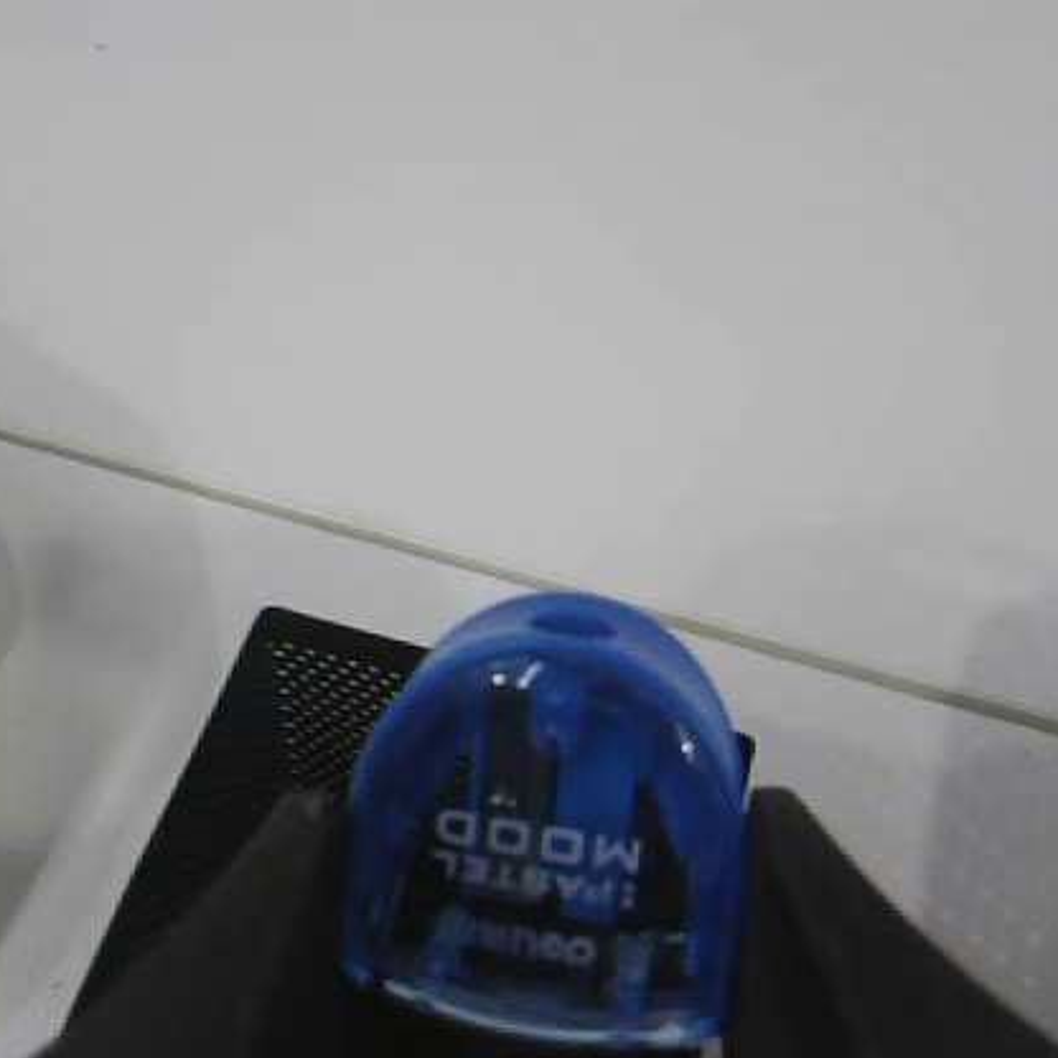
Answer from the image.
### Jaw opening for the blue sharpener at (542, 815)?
35 mm

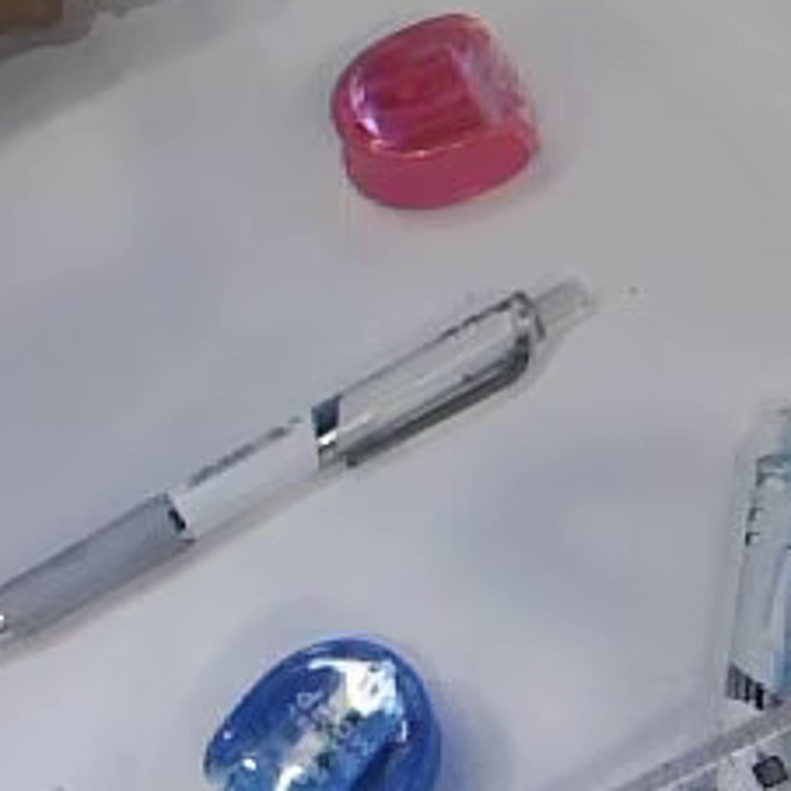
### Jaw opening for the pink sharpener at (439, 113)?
40 mm

